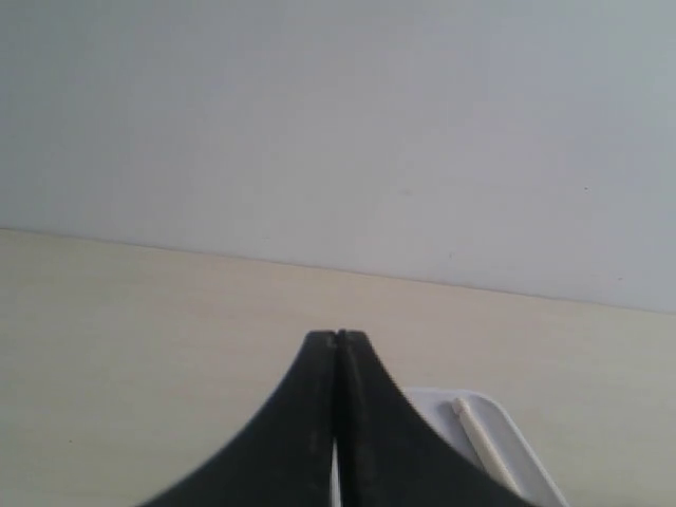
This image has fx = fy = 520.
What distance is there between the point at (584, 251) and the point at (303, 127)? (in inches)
16.0 in
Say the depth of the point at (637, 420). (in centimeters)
50.6 cm
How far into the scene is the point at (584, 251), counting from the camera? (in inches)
27.5 in
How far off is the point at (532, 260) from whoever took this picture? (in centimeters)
70.2 cm
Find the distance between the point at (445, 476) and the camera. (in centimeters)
6.5 cm
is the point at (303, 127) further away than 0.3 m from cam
yes
